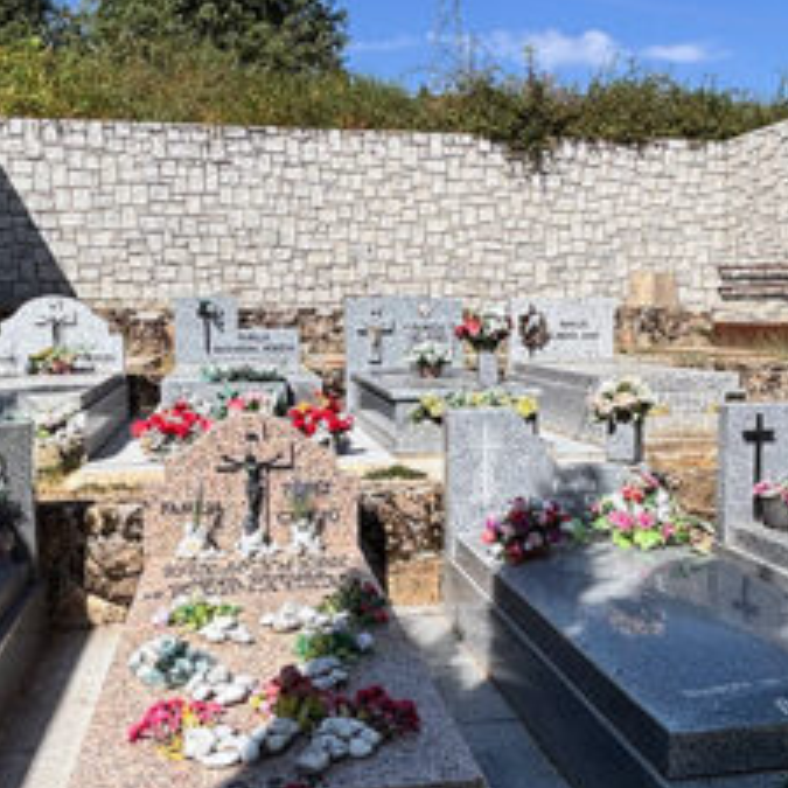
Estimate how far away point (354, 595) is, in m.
4.605
